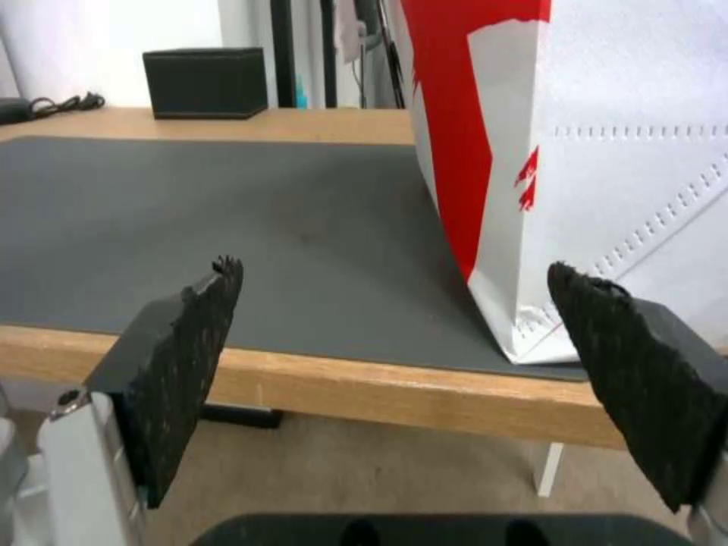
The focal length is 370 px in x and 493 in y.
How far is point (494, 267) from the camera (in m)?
0.22
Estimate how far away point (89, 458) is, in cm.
6.2
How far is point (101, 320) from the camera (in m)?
0.26
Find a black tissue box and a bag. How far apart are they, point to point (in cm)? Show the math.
Black tissue box: at (198, 84), depth ≈ 71.7 cm
Bag: at (569, 118), depth ≈ 18.0 cm
Offset across the image ≈ 48.5 cm
Depth offset = 71.7 − 18.0 = 53.7 cm
Total distance = √(offset across the image² + depth offset²) = √(48.5² + 53.7²) = 72.4 cm
